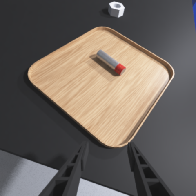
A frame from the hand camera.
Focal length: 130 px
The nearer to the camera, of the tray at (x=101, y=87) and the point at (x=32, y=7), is the tray at (x=101, y=87).
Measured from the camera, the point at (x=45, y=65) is twenty-six centimetres away.
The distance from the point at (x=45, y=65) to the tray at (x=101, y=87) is eleven centimetres.
